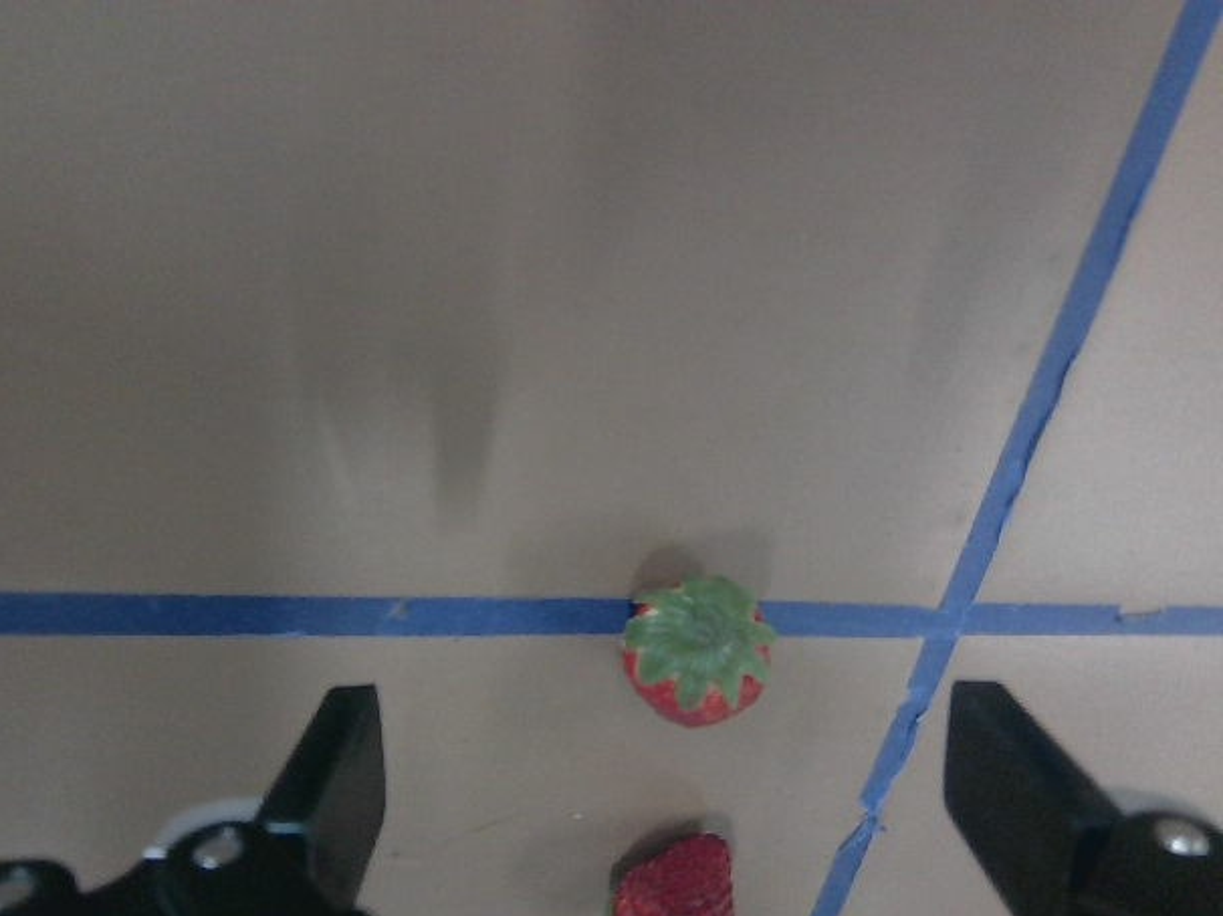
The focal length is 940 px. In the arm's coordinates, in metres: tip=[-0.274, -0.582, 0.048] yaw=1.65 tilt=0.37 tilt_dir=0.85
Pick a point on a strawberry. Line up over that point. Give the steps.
Strawberry: at (695, 644)
Spot straight below the gripper: (587, 557)
Offset right in the image ≈ 0.016 m
Offset up in the image ≈ -0.009 m
Image right, in the arm's axes = (cos(yaw), sin(yaw)) = (cos(1.65), sin(1.65)) = (-0.079, 0.997)
Image up, in the arm's axes = (-sin(yaw), cos(yaw)) = (-0.997, -0.079)
Move = offset right * image right + offset up * image up = 0.016 * (-0.079, 0.997) + (-0.009) * (-0.997, -0.079) = (0.008, 0.017) m
New position = tip + move = (-0.274, -0.582) + (0.008, 0.017) = (-0.266, -0.565) m
Length of the move = sqrt(0.008^2 + 0.017^2) = 0.019 m
Already lined up (within 0.02 m)? 0.019 < 0.02, so yes
